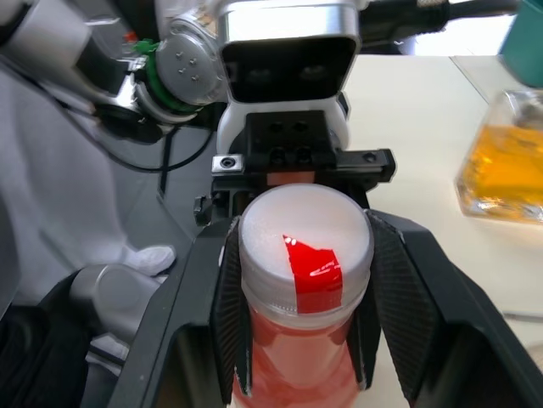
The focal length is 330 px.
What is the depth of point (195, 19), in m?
0.21
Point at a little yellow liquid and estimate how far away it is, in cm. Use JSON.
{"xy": [501, 178], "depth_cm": 30.3}
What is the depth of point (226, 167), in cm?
12.6
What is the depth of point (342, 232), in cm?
8.8
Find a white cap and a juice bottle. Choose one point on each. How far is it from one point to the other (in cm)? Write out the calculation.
White cap: pixel (314, 216), depth ≈ 9.4 cm
Juice bottle: pixel (306, 242), depth ≈ 8.6 cm
Gap across the image ≈ 0.7 cm
Depth gap = 9.4 - 8.6 = 0.8 cm
Distance = sqrt(gap across the image^2 + depth gap^2) = sqrt(0.7^2 + 0.8^2) = 1.1 cm
